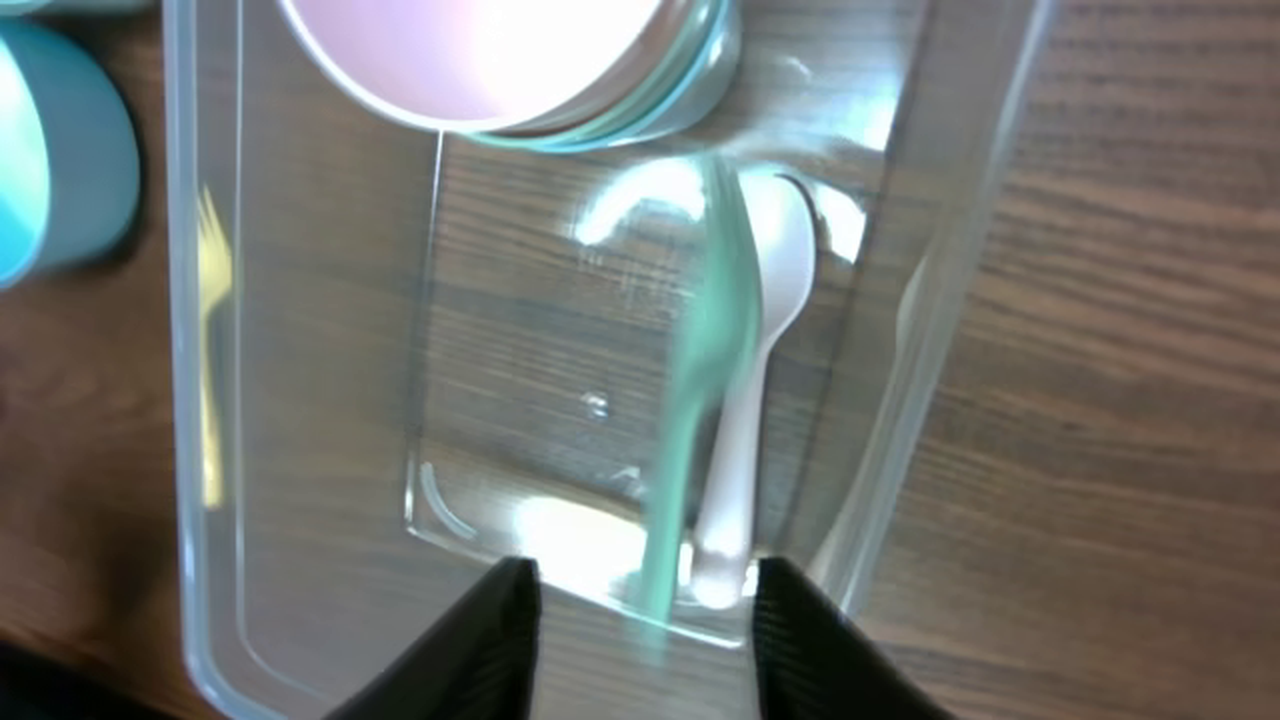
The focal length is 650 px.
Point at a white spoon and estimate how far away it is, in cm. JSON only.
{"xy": [781, 213], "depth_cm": 21.6}
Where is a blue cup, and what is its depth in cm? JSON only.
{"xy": [69, 147], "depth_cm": 25.2}
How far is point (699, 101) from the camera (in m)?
0.213
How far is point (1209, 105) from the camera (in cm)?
17.8
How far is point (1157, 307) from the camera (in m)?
0.192
